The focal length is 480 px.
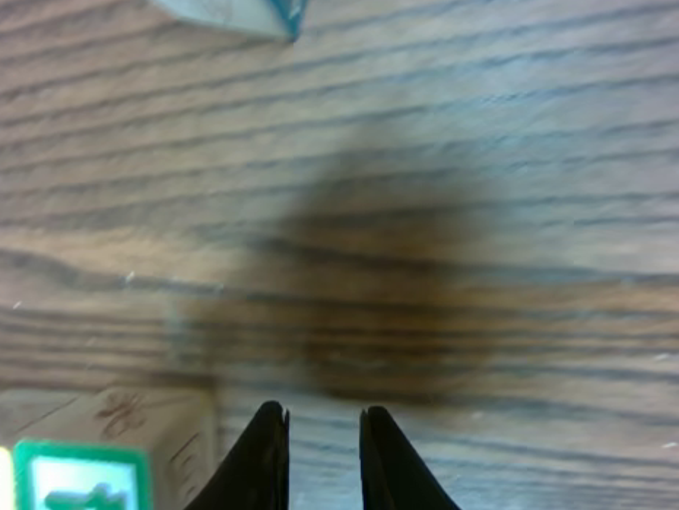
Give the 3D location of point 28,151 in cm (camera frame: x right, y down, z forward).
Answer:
(-8.1, -2.7, 12.2)

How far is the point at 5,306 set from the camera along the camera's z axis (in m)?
0.127

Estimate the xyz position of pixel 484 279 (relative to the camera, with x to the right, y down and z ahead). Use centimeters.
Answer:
(3.3, 0.6, 10.7)

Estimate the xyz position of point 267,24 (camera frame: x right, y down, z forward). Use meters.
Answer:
(-0.017, -0.053, 0.109)

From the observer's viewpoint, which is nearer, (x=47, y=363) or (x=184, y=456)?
(x=184, y=456)

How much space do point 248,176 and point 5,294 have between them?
76 mm

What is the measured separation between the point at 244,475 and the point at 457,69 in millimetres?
90

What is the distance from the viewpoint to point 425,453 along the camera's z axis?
0.368 feet

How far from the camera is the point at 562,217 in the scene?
10.3 centimetres

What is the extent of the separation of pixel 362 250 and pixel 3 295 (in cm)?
9.9

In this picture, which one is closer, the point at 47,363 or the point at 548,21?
the point at 548,21

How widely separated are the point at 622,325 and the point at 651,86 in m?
0.051

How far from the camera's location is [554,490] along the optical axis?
0.108 m

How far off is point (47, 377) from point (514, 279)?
0.404ft

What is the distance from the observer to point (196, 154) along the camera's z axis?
0.115 m

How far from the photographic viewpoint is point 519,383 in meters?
0.108

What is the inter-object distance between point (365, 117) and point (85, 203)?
7.5cm

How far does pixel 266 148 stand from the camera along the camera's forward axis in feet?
0.369

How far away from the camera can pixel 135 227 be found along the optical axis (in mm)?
119

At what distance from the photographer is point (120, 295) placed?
12.1 centimetres

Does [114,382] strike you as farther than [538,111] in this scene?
Yes
